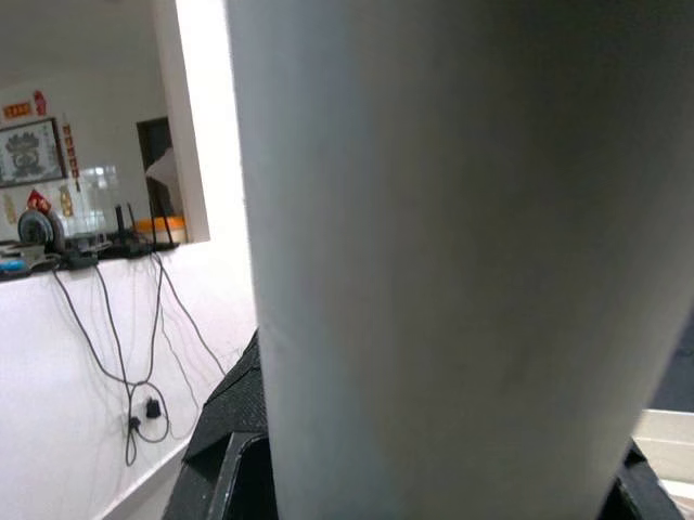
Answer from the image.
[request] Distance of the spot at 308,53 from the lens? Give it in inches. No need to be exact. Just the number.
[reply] 2
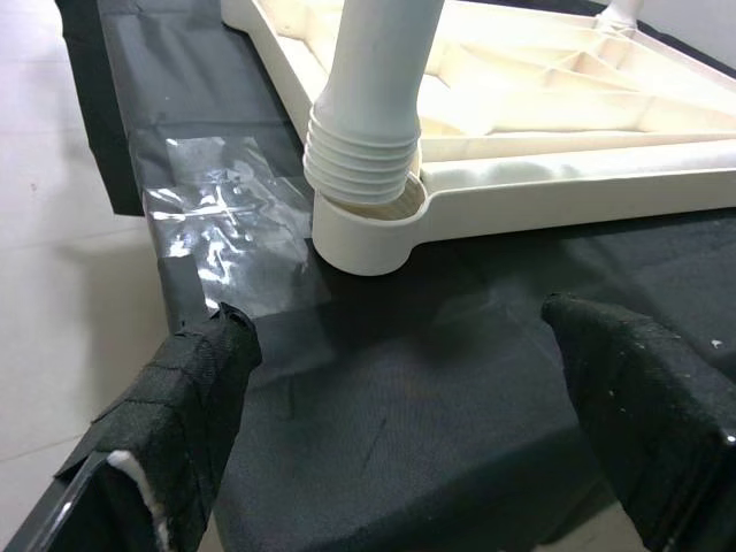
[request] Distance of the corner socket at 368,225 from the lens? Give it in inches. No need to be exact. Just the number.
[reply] 9
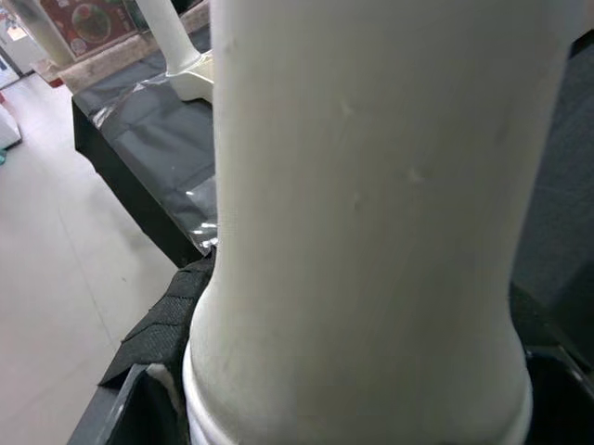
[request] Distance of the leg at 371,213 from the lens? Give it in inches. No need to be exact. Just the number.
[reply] 2
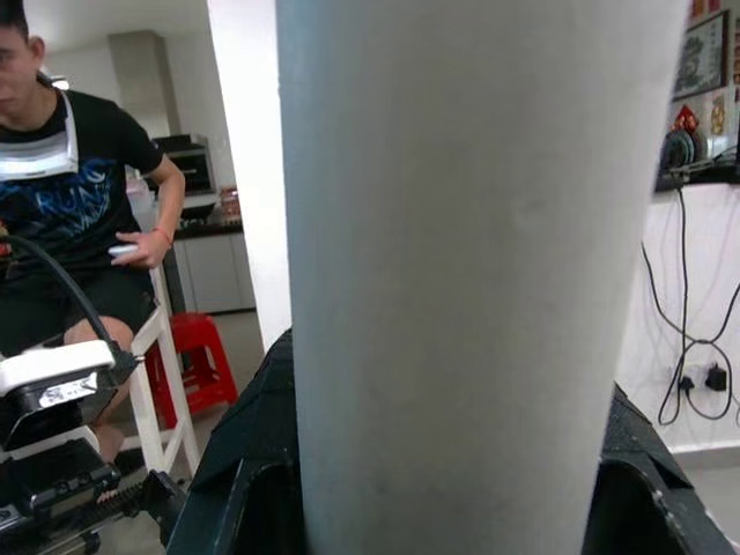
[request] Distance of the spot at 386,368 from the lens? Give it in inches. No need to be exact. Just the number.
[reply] 2
